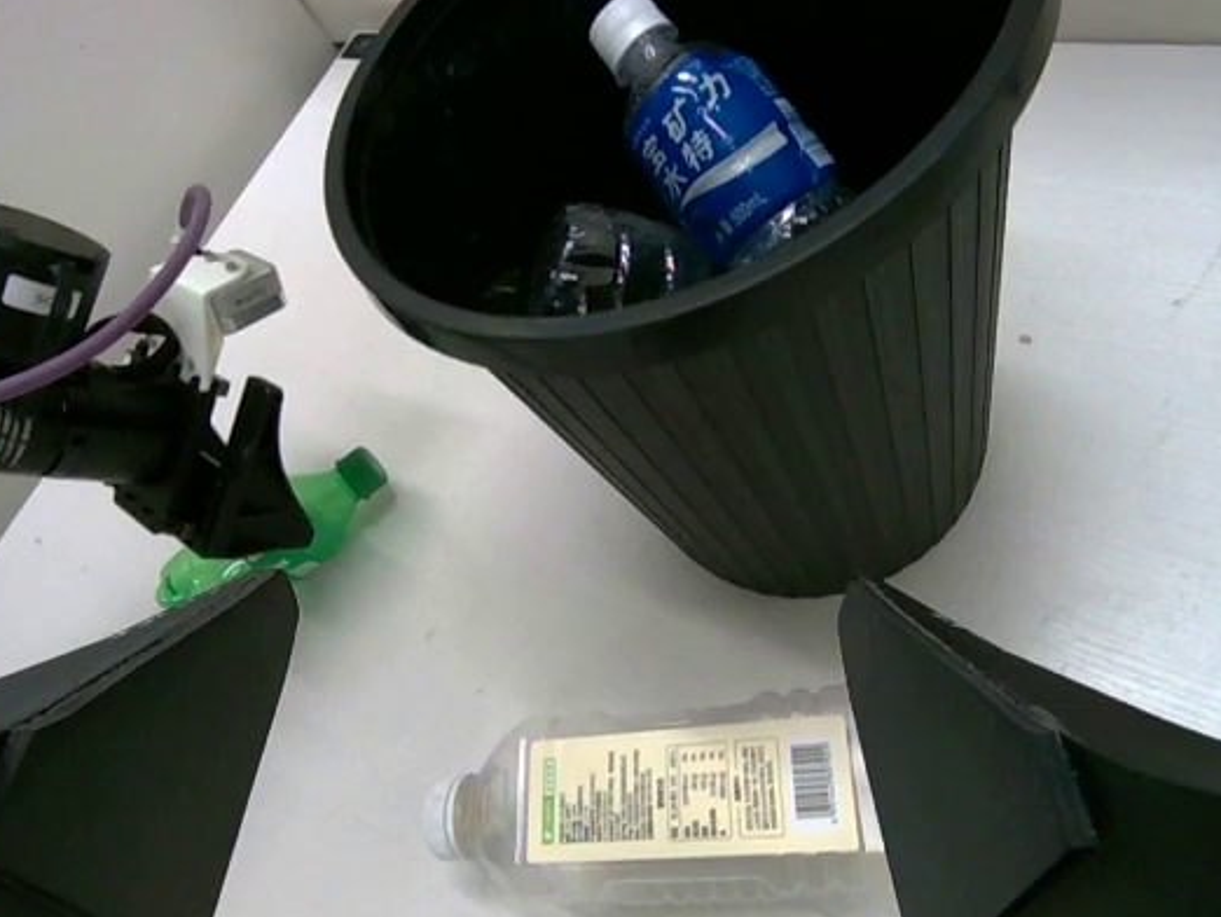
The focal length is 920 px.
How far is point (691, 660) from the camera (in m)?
0.485
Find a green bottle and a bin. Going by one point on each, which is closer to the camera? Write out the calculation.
Green bottle: pixel (330, 497), depth ≈ 58.2 cm
Bin: pixel (787, 410), depth ≈ 29.5 cm
Depths: 29.5 < 58.2
Answer: bin
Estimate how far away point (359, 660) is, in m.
0.570
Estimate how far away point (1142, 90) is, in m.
0.535
